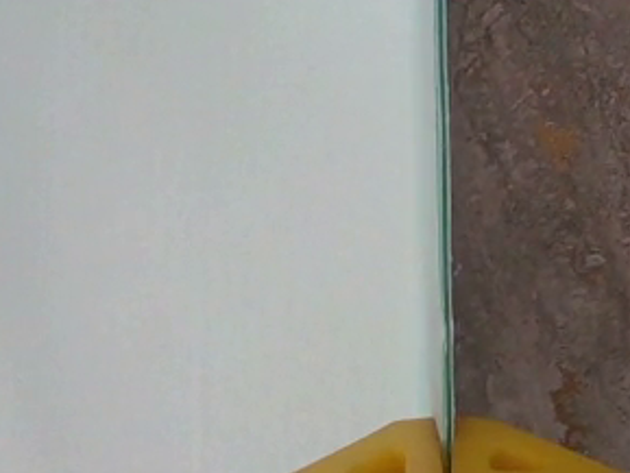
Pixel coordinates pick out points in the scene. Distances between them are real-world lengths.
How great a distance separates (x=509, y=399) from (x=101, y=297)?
7.9 centimetres

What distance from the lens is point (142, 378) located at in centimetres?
16.1

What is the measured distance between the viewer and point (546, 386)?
0.540 ft

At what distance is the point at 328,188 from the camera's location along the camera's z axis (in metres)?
0.15

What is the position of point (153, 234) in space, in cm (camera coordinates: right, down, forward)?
(-2.9, -0.1, 16.2)

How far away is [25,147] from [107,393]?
0.05 m

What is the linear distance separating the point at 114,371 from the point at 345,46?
0.236ft

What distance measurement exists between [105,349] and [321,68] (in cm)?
6.4

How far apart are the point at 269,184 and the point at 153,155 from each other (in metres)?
0.02

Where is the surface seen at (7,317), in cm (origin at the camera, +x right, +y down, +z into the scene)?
(-5.7, 1.4, 17.1)

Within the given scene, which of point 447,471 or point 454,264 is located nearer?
point 447,471

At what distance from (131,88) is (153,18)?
14 millimetres

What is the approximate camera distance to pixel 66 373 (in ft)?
0.55

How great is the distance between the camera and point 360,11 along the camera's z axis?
0.15 metres

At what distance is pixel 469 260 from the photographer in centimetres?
16.8

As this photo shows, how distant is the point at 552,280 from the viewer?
0.540 feet

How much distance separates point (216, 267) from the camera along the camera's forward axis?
15.7 centimetres

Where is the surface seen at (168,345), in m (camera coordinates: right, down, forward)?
(-0.025, 0.019, 0.160)

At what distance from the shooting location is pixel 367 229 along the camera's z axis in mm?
148

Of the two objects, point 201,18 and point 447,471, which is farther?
point 201,18

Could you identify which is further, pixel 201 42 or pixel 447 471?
pixel 201 42
